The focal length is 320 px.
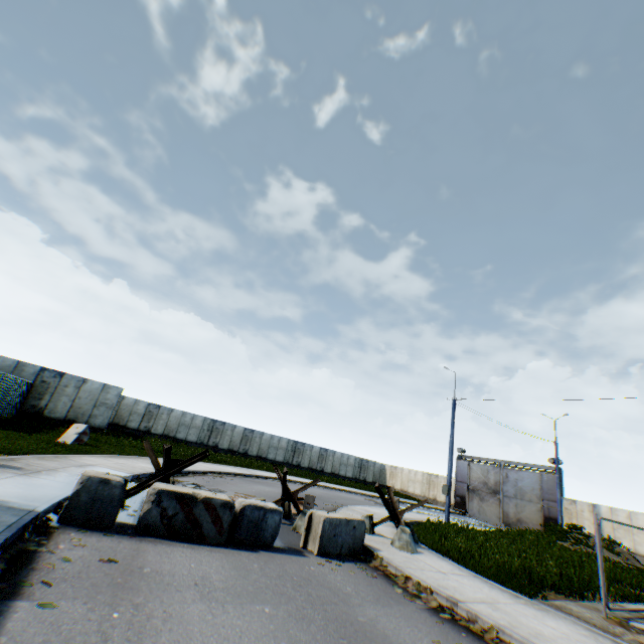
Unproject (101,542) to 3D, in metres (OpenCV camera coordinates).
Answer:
(-3.82, 3.82, 5.57)

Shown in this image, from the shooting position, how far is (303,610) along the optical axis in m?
4.91

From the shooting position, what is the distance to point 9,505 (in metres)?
5.67

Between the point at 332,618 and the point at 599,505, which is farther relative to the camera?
the point at 599,505

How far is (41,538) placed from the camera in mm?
5176

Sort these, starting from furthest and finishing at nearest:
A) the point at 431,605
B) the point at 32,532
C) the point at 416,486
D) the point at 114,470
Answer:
the point at 416,486
the point at 114,470
the point at 431,605
the point at 32,532

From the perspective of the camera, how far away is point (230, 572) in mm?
5660

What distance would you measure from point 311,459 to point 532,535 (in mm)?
28167

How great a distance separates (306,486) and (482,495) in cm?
3287

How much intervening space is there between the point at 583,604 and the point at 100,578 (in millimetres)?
11410

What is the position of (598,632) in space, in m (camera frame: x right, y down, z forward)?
(5.58, 6.27, 6.50)

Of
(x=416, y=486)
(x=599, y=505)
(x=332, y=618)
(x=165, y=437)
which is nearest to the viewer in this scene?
(x=332, y=618)

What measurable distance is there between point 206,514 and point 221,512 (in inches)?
12.5

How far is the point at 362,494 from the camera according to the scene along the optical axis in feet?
97.1

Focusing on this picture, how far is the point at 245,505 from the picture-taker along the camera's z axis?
7.46m

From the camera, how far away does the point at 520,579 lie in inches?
376

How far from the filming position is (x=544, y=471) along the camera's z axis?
31.1 metres

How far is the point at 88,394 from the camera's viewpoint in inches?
859

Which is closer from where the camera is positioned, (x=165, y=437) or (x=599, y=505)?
(x=599, y=505)

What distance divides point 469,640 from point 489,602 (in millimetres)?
2002

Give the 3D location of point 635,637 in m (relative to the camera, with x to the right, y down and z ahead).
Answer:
(6.59, 6.63, 6.77)

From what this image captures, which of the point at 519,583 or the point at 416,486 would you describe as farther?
the point at 416,486

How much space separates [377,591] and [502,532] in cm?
1670
